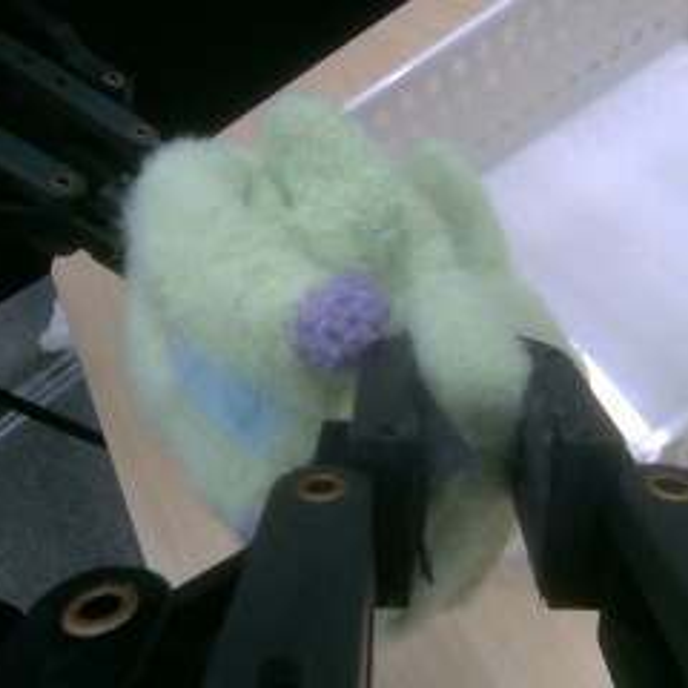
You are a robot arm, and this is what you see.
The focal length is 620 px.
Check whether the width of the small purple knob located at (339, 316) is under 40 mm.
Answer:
Yes
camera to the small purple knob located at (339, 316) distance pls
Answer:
Somewhere near 0.088 m.
